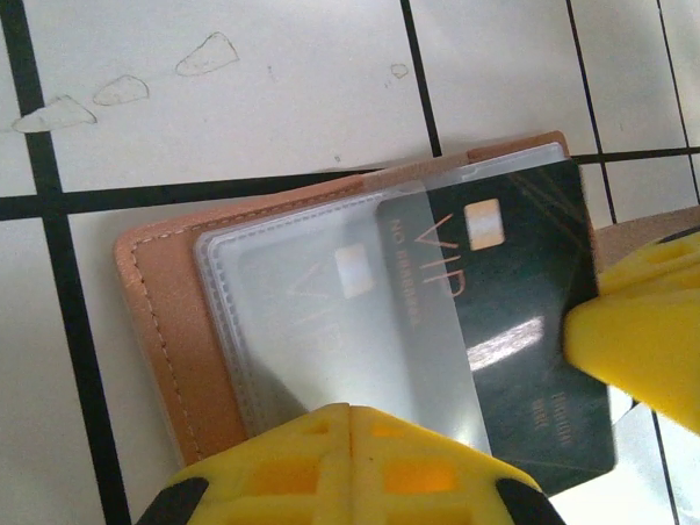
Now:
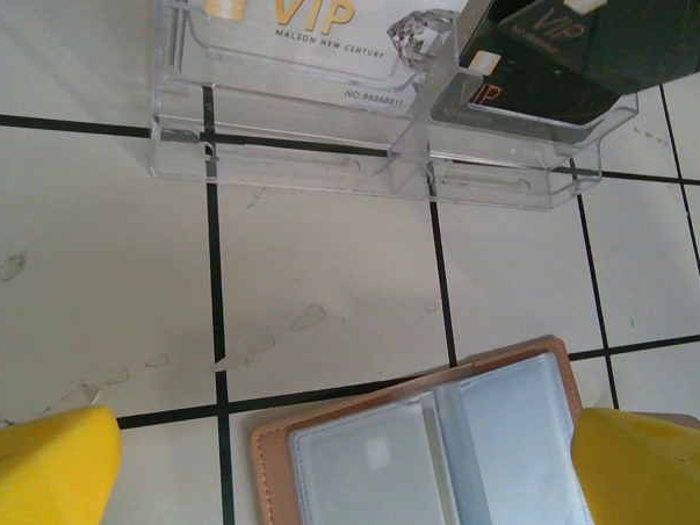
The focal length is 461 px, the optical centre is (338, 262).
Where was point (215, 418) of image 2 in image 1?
[38, 222]
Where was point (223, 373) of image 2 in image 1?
[43, 136]
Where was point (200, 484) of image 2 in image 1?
[20, 347]
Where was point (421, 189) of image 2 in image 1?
out of view
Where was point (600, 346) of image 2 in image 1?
[595, 151]
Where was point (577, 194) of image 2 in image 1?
out of view
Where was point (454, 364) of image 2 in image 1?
[438, 153]
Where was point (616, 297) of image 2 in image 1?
[605, 94]
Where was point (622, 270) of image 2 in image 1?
[607, 62]
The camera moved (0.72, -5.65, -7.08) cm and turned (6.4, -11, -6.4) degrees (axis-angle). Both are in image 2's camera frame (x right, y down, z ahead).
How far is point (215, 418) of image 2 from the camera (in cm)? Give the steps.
In image 1: (38, 222)
Lens distortion: small
With the camera's turn undone = (38, 222) rotated by (-6.4, 11, 6.4) degrees = (155, 250)
Shift in y = 250 - 418 = -168 px
Pixels from centre = 250 - 262 = -12 px
Depth = (focal length · move down - pixels from centre · move ahead) / shift = (461 · (-5.65) - (-12) · (-7.08)) / (-168) = (-2604.65 - 84.96) / (-168) = -2689.61 / (-168) = 16.0 cm
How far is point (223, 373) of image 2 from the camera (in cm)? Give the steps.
In image 1: (43, 136)
Lens distortion: small
With the camera's turn undone = (43, 136) rotated by (-6.4, 11, 6.4) degrees = (172, 175)
Shift in y = 175 - 373 = -198 px
Pixels from centre = 175 - 262 = -87 px
Depth = (focal length · move down - pixels from centre · move ahead) / shift = (461 · (-5.65) - (-87) · (-7.08)) / (-198) = (-2604.65 - 615.96) / (-198) = -3220.61 / (-198) = 16.3 cm
